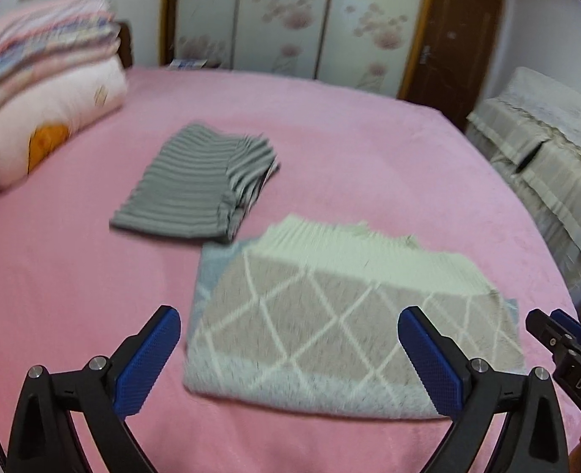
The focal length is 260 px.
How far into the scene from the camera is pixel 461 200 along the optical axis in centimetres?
54.0

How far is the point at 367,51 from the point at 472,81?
1454 millimetres

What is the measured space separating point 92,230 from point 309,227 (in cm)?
35.5

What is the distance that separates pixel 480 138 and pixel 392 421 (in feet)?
6.459

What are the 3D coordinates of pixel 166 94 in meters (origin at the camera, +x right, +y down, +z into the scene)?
(-0.526, -0.604, 0.904)

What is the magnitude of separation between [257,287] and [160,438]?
20.3 cm

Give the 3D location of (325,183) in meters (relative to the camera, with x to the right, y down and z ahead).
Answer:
(0.069, -0.104, 0.506)

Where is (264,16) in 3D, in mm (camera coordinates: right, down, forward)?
(-186, -1674, 1460)

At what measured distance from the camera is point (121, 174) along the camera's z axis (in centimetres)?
45.2

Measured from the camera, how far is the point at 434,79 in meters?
2.053

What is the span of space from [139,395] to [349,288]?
288mm

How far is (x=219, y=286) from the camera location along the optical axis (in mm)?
285

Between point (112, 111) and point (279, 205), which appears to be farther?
point (112, 111)

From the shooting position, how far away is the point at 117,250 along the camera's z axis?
32.0 centimetres

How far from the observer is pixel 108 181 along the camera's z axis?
0.429m

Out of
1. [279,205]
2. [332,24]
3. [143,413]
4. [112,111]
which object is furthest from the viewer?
[332,24]

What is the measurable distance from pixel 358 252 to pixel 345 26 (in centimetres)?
194.5

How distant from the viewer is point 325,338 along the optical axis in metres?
0.264

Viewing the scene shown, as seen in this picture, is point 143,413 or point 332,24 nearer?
point 143,413

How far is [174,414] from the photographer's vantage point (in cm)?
19.1

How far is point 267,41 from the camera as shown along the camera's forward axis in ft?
5.289

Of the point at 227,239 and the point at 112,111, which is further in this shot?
the point at 112,111

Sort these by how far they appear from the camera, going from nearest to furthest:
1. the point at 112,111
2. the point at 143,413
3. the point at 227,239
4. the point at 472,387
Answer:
the point at 472,387
the point at 143,413
the point at 227,239
the point at 112,111
